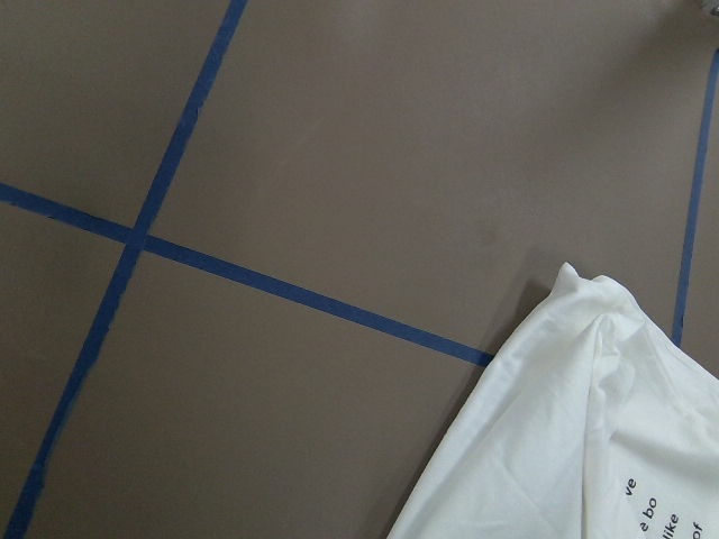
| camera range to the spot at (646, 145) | 17 inches |
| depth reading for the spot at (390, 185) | 14 inches |
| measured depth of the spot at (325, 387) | 13 inches |
